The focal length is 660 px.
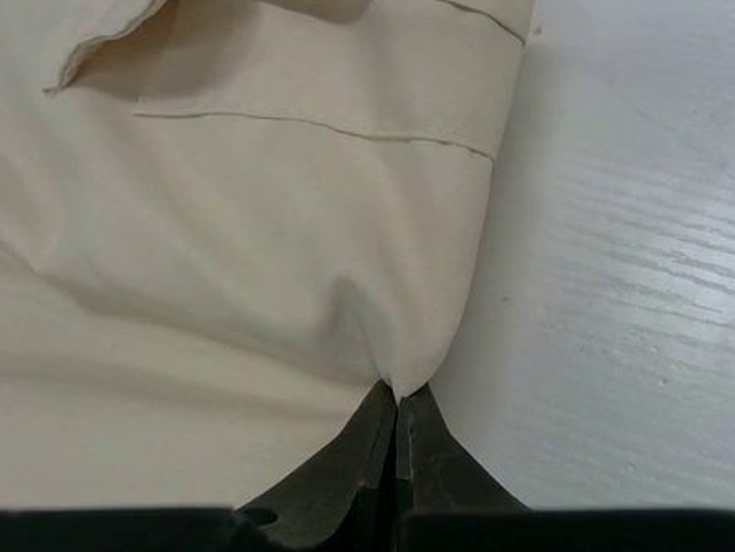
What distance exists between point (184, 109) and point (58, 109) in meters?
0.047

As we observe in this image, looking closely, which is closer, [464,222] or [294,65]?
[464,222]

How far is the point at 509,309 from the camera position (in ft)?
0.594

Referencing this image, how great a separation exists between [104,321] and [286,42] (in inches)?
4.07

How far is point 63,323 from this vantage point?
220 mm

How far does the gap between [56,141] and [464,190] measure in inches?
5.26

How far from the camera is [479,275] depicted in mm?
188

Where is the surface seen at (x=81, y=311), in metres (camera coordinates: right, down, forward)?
(-0.091, 0.012, 0.217)

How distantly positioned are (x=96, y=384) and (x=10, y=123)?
0.302 feet

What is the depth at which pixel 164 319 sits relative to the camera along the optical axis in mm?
198

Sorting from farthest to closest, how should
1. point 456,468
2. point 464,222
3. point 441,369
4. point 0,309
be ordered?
point 0,309 > point 441,369 > point 464,222 > point 456,468

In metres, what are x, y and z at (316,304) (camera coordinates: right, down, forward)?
(-0.012, 0.007, 0.162)

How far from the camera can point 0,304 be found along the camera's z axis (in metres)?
0.230

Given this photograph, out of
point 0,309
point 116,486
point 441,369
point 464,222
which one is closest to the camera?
point 464,222

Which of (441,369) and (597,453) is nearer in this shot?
(597,453)

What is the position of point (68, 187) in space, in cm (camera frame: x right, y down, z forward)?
(-9.0, -2.6, 20.7)

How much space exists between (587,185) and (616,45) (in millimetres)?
45

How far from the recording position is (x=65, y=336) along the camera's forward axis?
22.0cm

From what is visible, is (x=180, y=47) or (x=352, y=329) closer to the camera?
(x=352, y=329)

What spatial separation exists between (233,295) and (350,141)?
0.165ft

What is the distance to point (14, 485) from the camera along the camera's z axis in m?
0.223

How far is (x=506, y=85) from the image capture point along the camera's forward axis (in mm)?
168

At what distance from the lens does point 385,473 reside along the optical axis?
9.2 cm
